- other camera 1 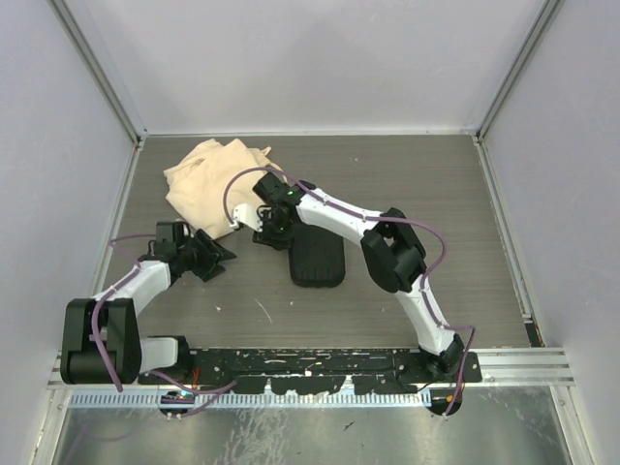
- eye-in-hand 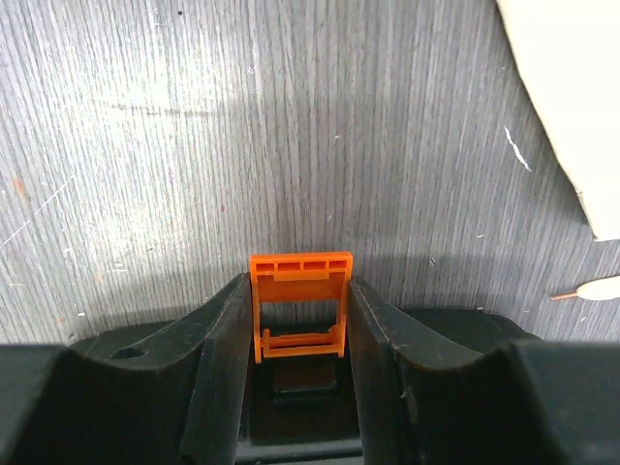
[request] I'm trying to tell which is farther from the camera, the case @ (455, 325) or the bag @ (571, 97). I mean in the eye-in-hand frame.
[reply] The case
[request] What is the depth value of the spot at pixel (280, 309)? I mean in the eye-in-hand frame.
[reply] 19 cm
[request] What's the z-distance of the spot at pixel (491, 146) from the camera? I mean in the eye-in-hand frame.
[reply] 16 cm
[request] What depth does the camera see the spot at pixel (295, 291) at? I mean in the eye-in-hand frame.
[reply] 15 cm
